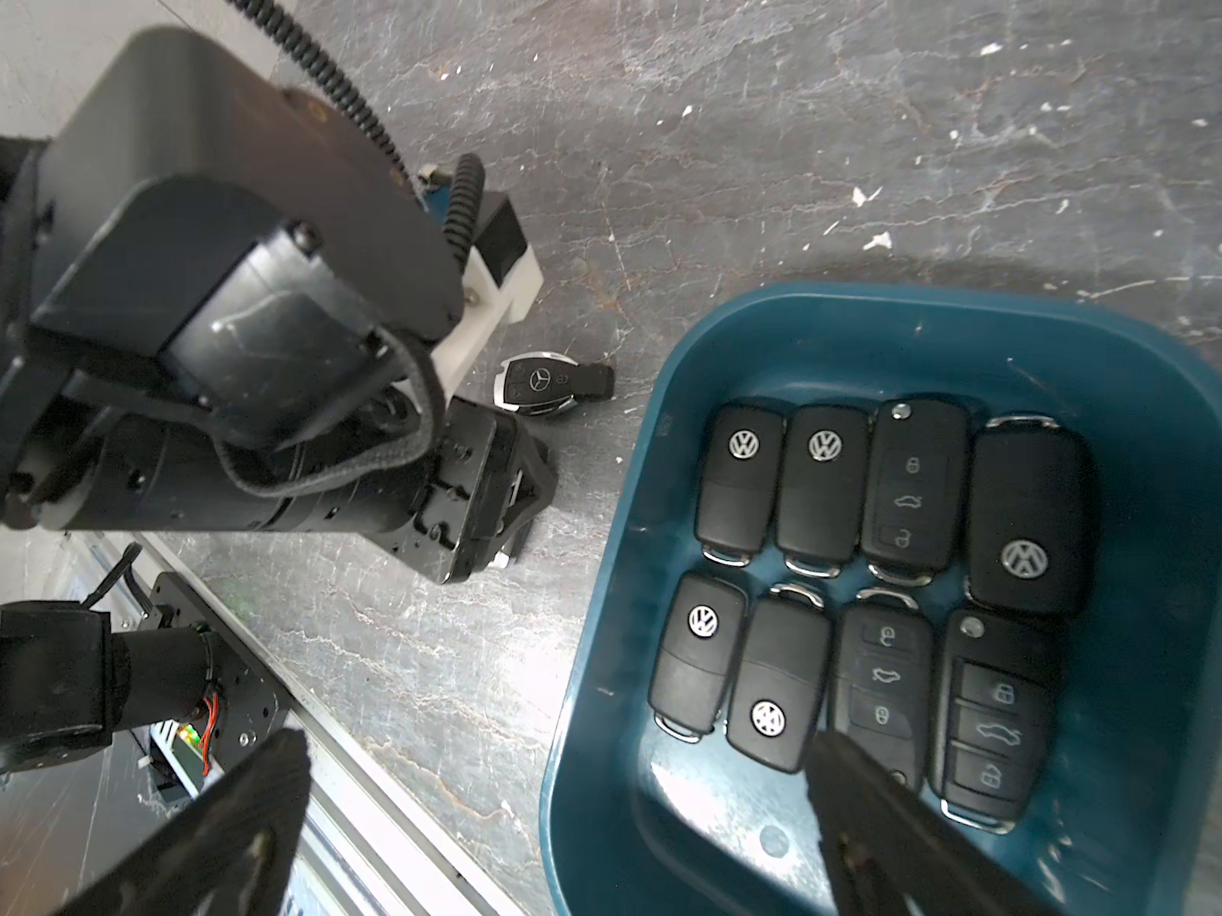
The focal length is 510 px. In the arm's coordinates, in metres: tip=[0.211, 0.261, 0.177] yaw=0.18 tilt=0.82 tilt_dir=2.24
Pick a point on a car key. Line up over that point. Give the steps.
Car key: at (778, 689)
Spot straight below the gripper: (721, 663)
Gap right in the picture ≈ 0.022 m
Gap up in the picture ≈ -0.008 m
Picture right, in the arm's axes = (cos(yaw), sin(yaw)) = (cos(0.18), sin(0.18)) = (0.984, 0.179)
Picture up, in the arm's axes = (-sin(yaw), cos(yaw)) = (-0.179, 0.984)
Move = gap right * picture right + gap up * picture up = 0.022 * (0.984, 0.179) + (-0.008) * (-0.179, 0.984) = (0.023, -0.004) m
Goal = tip + move = (0.211, 0.261) + (0.023, -0.004) = (0.234, 0.257) m
Distance to move = sqrt(0.023^2 + (-0.004)^2) = 0.023 m
Lined up before moving (within 0.02 m)? 0.023 >= 0.02, so no
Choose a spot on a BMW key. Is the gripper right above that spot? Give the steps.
BMW key: at (742, 447)
Spot straight below the gripper: (721, 663)
Gap right in the picture ≈ 0.015 m
Gap up in the picture ≈ 0.088 m
Picture right, in the arm's axes = (cos(yaw), sin(yaw)) = (cos(0.18), sin(0.18)) = (0.984, 0.179)
Picture up, in the arm's axes = (-sin(yaw), cos(yaw)) = (-0.179, 0.984)
Move = gap right * picture right + gap up * picture up = 0.015 * (0.984, 0.179) + 0.088 * (-0.179, 0.984) = (-0.001, 0.089) m
Goal = tip + move = (0.211, 0.261) + (-0.001, 0.089) = (0.210, 0.350) m
Distance to move = sqrt((-0.001)^2 + 0.089^2) = 0.089 m
Lined up (within 0.02 m)? 0.089 >= 0.02, so no
